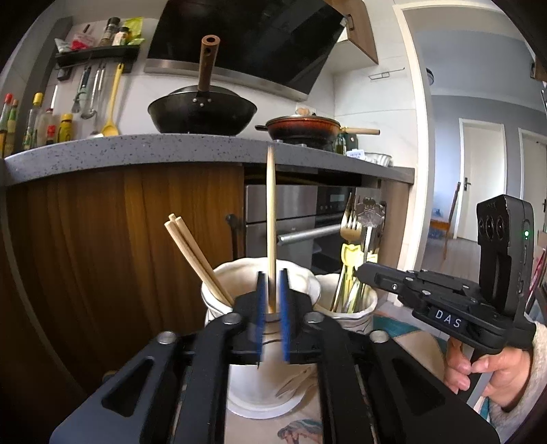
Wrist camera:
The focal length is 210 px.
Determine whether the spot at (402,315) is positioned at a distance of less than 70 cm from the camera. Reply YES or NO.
NO
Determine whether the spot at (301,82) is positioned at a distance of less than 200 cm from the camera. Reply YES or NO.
YES
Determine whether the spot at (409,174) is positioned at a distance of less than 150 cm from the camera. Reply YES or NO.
YES
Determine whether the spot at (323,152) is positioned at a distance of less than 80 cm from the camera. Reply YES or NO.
YES
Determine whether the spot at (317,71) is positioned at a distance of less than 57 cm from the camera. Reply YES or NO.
NO
